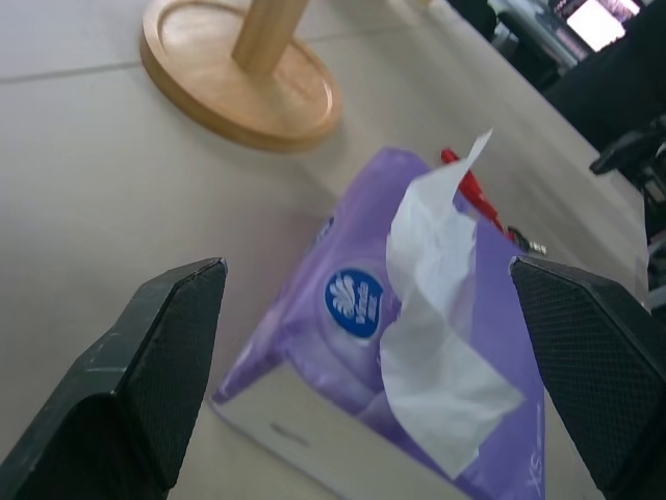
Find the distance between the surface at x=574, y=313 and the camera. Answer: Looks like 7.6 cm.
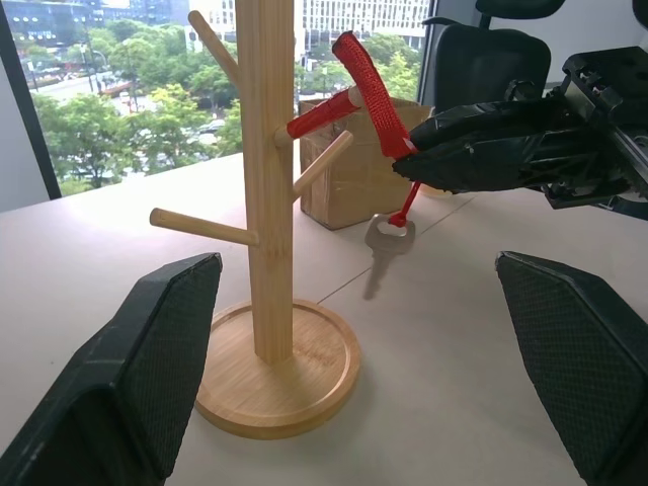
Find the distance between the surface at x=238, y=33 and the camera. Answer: Looks like 18.6 cm.
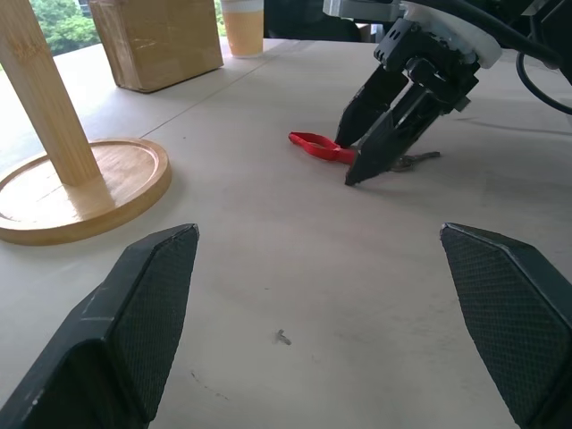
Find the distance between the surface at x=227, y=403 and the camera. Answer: Looks like 12.1 cm.
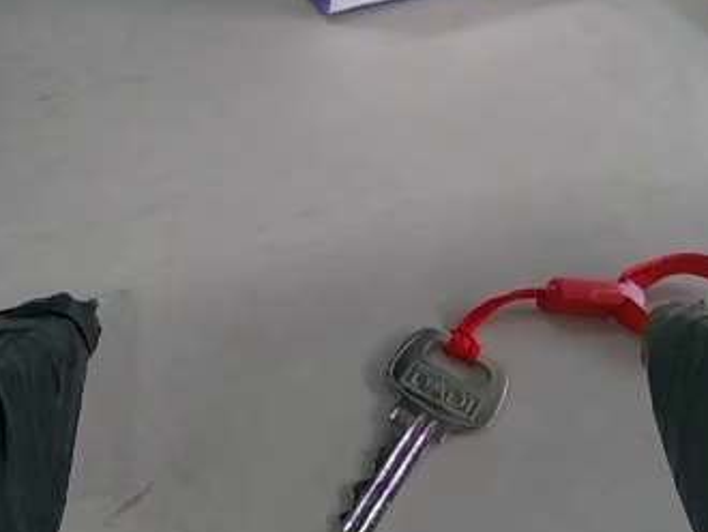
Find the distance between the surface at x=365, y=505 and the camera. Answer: Looks like 16.2 cm.
